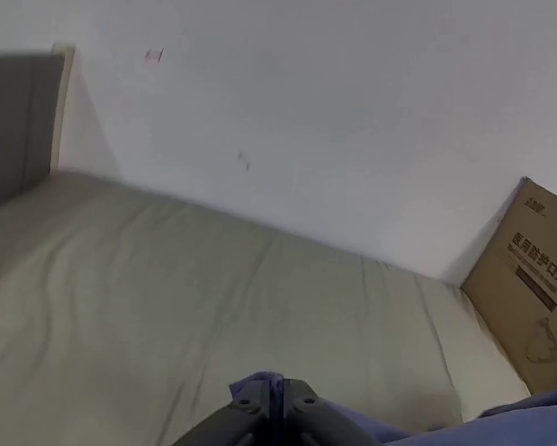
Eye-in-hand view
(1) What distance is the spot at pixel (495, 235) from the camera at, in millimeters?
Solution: 1013 mm.
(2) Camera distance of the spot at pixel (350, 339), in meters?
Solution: 0.591 m.
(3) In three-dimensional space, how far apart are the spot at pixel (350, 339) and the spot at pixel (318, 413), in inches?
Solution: 21.9 in.
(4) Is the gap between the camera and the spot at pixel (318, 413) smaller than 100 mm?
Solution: Yep.
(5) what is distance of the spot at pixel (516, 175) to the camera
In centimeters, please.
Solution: 93.2 cm.
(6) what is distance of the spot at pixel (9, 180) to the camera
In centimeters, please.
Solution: 60.8 cm.
